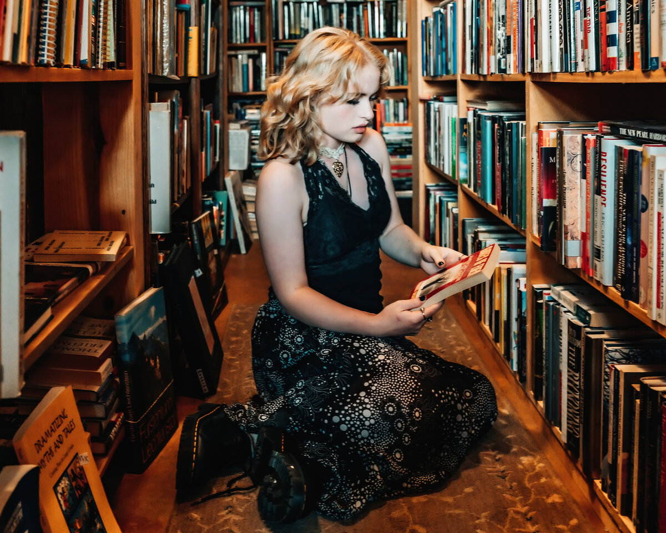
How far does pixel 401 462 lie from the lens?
162cm

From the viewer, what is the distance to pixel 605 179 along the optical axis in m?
1.31

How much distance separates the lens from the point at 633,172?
47.6 inches

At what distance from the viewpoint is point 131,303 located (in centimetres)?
174

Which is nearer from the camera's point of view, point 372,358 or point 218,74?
point 372,358

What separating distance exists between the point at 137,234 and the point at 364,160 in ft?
2.00

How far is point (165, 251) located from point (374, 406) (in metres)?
1.10

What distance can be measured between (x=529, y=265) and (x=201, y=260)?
4.54ft

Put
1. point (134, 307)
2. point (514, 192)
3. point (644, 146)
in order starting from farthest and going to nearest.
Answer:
point (514, 192) > point (134, 307) > point (644, 146)

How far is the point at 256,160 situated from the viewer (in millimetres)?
4988

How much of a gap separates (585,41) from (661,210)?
0.46m

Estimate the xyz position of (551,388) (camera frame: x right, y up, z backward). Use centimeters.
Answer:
(52, -29, -173)

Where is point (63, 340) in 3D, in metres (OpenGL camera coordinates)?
(-0.59, -0.16, -1.60)

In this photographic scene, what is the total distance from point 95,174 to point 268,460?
80cm

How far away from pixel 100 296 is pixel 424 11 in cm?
271

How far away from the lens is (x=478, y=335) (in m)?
2.68

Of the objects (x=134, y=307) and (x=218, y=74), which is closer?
(x=134, y=307)

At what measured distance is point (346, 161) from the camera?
1853mm

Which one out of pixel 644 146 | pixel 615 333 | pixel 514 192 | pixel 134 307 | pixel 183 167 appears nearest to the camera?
pixel 644 146

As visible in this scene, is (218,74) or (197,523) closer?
(197,523)

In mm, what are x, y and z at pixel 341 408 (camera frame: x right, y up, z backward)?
(19, -314, -1601)

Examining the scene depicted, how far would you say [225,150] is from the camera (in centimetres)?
403

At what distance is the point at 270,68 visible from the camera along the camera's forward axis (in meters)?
5.13
